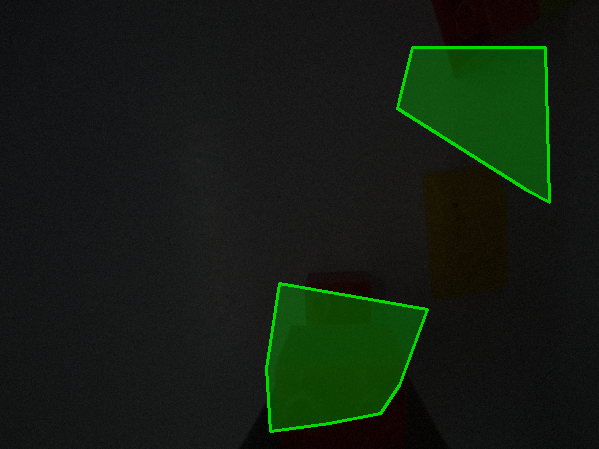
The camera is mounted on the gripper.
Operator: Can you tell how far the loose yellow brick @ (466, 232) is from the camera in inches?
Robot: ~4.3 in
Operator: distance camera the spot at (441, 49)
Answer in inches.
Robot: ~4.7 in
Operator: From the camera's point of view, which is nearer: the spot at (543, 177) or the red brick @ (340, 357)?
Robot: the red brick @ (340, 357)
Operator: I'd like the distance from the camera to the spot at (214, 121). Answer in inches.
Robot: ~5.1 in
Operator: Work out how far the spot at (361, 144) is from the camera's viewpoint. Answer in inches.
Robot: ~5.0 in
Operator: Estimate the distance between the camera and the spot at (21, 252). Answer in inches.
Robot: ~5.5 in
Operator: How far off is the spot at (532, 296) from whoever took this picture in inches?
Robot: ~5.1 in
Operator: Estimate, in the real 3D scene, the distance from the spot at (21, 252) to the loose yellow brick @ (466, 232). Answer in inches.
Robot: ~8.6 in
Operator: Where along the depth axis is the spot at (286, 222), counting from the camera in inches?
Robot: ~5.2 in
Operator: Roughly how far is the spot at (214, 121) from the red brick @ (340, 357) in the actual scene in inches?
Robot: ~4.6 in
